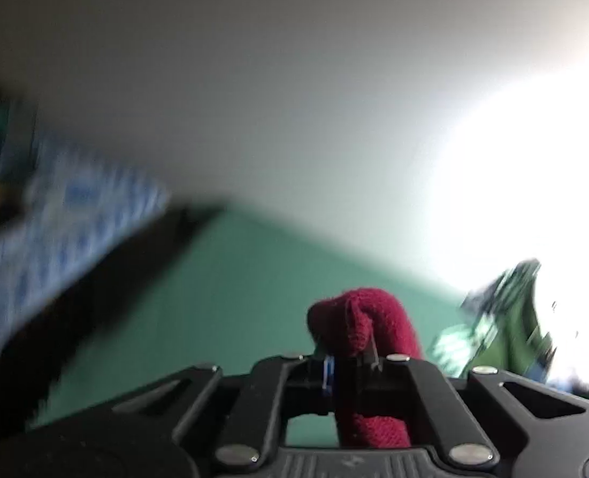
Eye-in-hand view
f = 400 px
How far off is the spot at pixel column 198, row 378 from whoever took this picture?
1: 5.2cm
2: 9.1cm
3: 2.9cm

2

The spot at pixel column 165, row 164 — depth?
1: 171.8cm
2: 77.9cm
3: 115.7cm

2

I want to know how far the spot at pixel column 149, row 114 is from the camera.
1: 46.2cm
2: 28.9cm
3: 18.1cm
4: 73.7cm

4

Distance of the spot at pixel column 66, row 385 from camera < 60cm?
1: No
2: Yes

2

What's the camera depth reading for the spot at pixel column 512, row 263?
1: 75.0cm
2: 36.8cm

1

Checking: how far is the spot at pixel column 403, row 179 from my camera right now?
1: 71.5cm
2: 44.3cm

1

